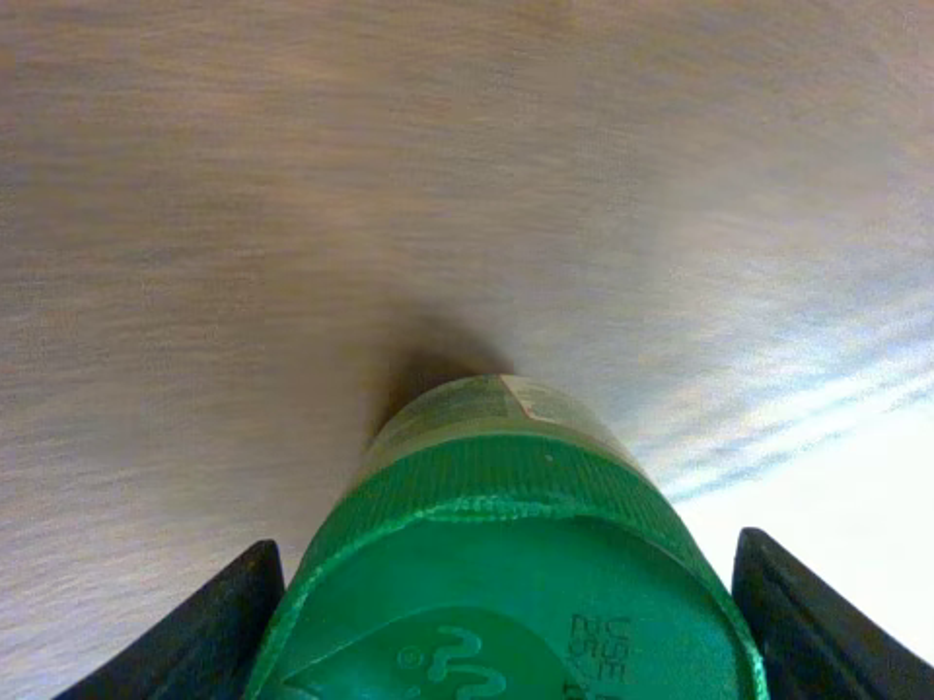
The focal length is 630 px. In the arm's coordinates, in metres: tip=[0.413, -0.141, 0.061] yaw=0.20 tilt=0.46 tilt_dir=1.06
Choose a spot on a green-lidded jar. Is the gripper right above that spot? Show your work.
Green-lidded jar: pixel (506, 580)
Going straight down, the gripper lands at: (508, 574)
Gap right in the picture ≈ -0.007 m
Gap up in the picture ≈ 0.010 m
Picture right, in the arm's axes = (cos(yaw), sin(yaw)) = (cos(0.20), sin(0.20)) = (0.980, 0.199)
Picture up, in the arm's axes = (-sin(yaw), cos(yaw)) = (-0.199, 0.980)
Move = gap right * picture right + gap up * picture up = -0.007 * (0.980, 0.199) + 0.010 * (-0.199, 0.980) = (-0.009, 0.008) m
New position = tip + move = (0.413, -0.141) + (-0.009, 0.008) = (0.404, -0.133) m
Distance to move = sqrt((-0.009)^2 + 0.008^2) = 0.012 m
Lined up (within 0.02 m)? 0.012 < 0.02, so yes
